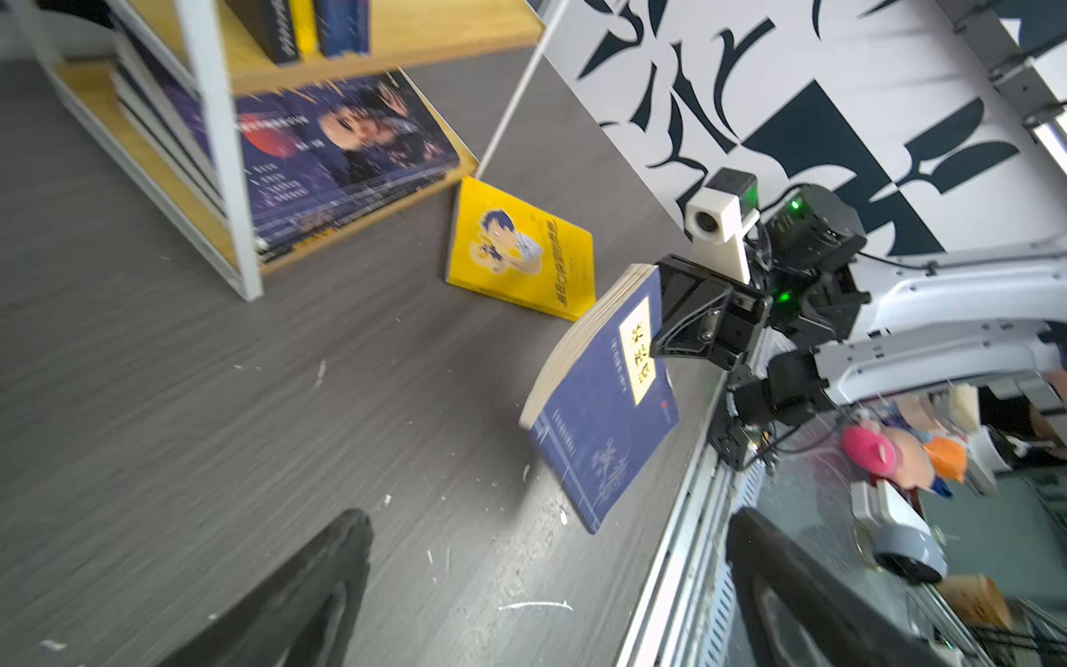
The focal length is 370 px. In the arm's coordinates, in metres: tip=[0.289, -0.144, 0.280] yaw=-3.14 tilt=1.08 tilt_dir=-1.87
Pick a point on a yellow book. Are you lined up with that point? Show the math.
Yellow book: at (520, 258)
Going straight down, the gripper lands at: (379, 549)
Gap right in the image ≈ 0.106 m
Gap up in the image ≈ 0.303 m
Image right, in the arm's axes = (cos(yaw), sin(yaw)) = (cos(-3.14), sin(-3.14)) = (-1.000, -0.002)
Image up, in the arm's axes = (-sin(yaw), cos(yaw)) = (0.002, -1.000)
Move = gap right * image right + gap up * image up = 0.106 * (-1.000, -0.002) + 0.303 * (0.002, -1.000) = (-0.105, -0.303) m
Goal = tip + move = (0.289, -0.144) + (-0.105, -0.303) = (0.184, -0.447) m
Length of the move = sqrt((-0.105)^2 + (-0.303)^2) = 0.321 m
Lined up (within 0.02 m)? 0.321 >= 0.02, so no
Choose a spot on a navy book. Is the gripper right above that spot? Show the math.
Navy book: at (598, 418)
Going straight down, the gripper lands at: (379, 549)
Gap right in the image ≈ 0.106 m
Gap up in the image ≈ 0.072 m
Image right, in the arm's axes = (cos(yaw), sin(yaw)) = (cos(-3.14), sin(-3.14)) = (-1.000, -0.002)
Image up, in the arm's axes = (-sin(yaw), cos(yaw)) = (0.002, -1.000)
Move = gap right * image right + gap up * image up = 0.106 * (-1.000, -0.002) + 0.072 * (0.002, -1.000) = (-0.106, -0.072) m
Goal = tip + move = (0.289, -0.144) + (-0.106, -0.072) = (0.183, -0.216) m
Length of the move = sqrt((-0.106)^2 + (-0.072)^2) = 0.128 m
Lined up (within 0.02 m)? 0.128 >= 0.02, so no
